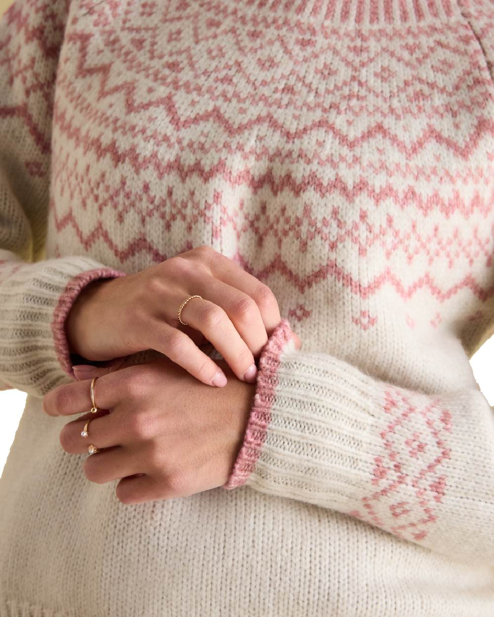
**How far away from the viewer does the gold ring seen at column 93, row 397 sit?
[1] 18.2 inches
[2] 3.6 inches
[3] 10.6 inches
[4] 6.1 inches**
[1]

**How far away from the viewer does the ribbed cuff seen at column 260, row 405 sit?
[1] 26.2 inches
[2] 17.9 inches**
[2]

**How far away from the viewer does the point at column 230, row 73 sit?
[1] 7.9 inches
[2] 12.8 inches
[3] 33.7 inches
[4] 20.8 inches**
[4]

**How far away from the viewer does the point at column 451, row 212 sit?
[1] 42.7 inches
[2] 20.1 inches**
[2]

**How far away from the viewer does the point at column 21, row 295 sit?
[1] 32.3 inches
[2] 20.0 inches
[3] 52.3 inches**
[2]

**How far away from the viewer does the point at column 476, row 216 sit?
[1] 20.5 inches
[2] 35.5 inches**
[1]

